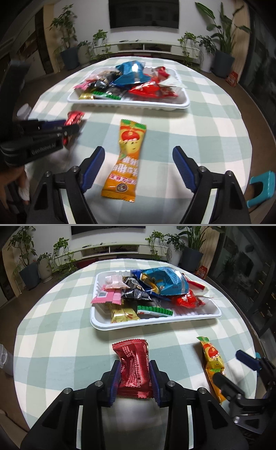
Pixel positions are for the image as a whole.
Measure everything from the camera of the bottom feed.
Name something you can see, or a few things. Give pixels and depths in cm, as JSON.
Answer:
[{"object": "red packet", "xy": [133, 369], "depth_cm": 10.9}, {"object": "tray", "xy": [155, 319], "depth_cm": 15.6}]

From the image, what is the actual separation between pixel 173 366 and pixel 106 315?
0.479 ft

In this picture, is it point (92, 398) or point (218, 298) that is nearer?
point (92, 398)

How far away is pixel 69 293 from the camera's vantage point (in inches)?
9.52

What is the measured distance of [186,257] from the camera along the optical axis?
4.884 ft

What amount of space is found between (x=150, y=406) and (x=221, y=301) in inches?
16.45

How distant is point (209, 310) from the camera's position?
23.3 cm

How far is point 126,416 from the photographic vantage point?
10.6 centimetres

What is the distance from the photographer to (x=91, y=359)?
0.147m

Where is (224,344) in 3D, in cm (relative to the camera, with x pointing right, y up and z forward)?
(21.0, -1.8, 18.4)

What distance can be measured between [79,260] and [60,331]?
206.4 cm

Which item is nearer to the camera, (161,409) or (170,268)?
(161,409)

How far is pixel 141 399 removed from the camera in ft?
0.398

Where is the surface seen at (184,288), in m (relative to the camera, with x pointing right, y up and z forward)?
(0.102, 0.099, 0.185)

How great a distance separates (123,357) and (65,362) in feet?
0.331

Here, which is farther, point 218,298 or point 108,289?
point 218,298

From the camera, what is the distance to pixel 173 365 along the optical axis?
151 millimetres

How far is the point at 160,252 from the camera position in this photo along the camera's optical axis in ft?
4.778
